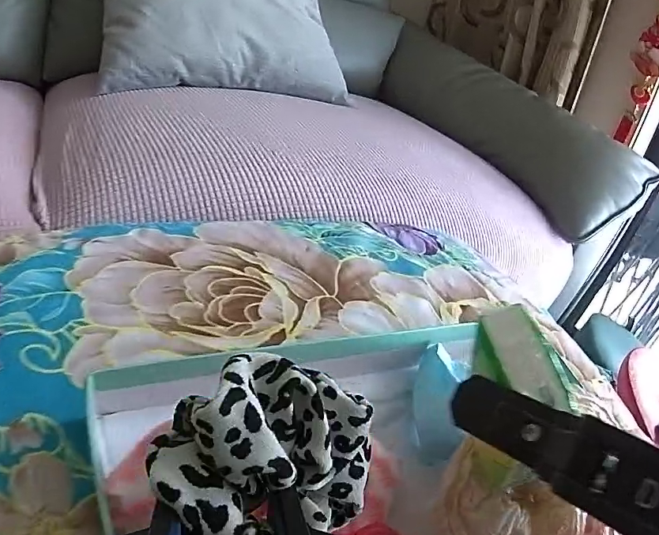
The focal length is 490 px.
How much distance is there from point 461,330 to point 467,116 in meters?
0.741

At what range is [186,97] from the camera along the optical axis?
623 millimetres

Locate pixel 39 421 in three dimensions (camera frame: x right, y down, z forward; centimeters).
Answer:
(-13.3, 6.8, 18.6)

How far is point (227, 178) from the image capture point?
461mm

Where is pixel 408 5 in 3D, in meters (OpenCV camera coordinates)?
(0.301, -0.878, 1.448)

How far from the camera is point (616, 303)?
150.8 cm

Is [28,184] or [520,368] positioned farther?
[28,184]

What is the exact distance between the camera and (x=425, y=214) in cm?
55.5

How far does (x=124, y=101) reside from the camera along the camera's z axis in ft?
1.894

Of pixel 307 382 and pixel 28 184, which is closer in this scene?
pixel 307 382

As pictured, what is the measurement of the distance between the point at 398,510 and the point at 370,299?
0.167m

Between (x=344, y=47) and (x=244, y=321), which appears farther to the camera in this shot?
(x=344, y=47)

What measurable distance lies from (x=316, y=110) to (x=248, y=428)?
66.9 cm

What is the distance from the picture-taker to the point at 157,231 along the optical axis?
0.344m

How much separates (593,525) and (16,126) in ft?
2.254

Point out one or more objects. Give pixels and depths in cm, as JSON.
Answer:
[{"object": "black-and-white leopard-print fabric scrunchie", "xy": [256, 452], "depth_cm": 10.0}]

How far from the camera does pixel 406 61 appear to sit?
1.056m

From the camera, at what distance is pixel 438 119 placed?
0.957 metres
